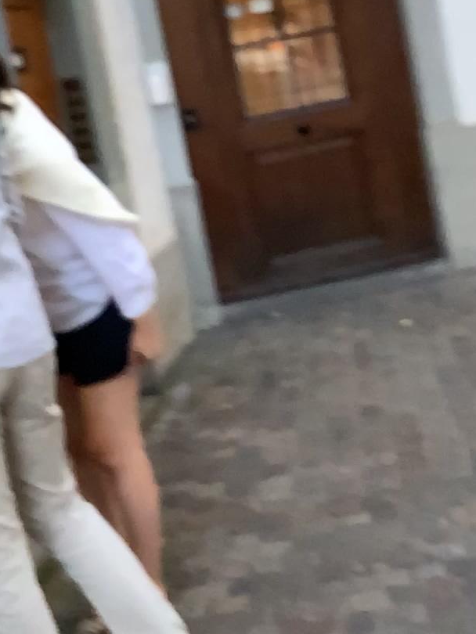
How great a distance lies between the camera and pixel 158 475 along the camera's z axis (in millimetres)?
4297

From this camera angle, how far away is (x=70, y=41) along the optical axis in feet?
15.5

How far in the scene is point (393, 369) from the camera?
4823 millimetres

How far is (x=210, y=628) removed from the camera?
10.3 feet

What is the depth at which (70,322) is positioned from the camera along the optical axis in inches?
119

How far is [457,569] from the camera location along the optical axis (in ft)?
10.4

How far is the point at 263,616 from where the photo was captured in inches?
124

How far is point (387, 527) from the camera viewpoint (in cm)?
348
